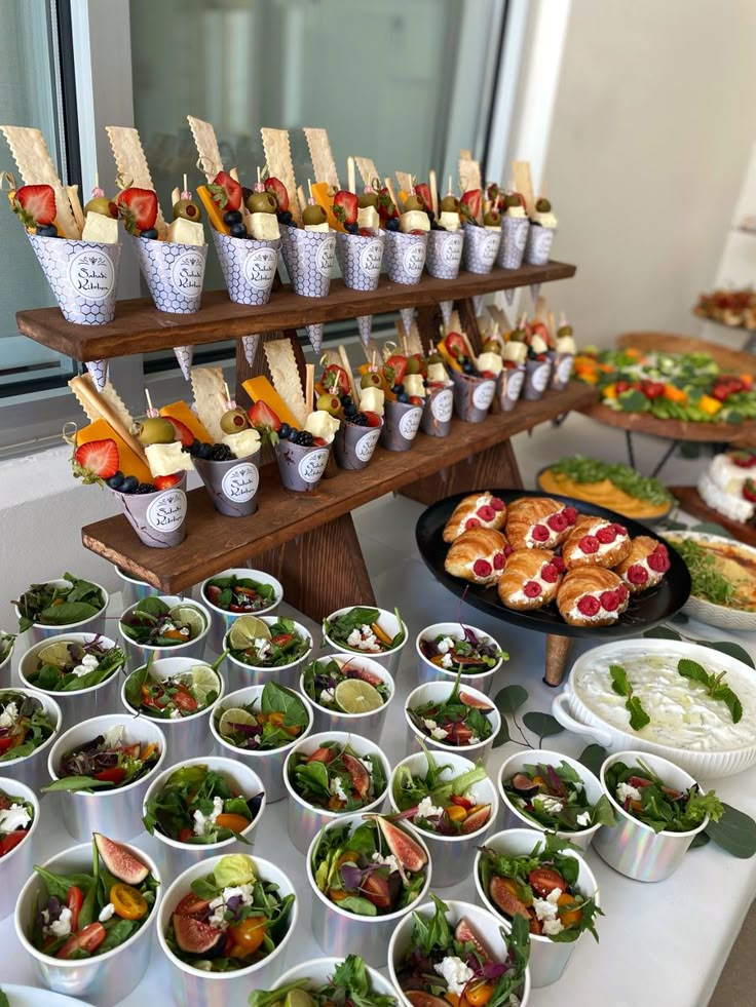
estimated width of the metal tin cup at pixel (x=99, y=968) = 97mm
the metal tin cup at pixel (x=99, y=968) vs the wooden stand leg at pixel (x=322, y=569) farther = The wooden stand leg
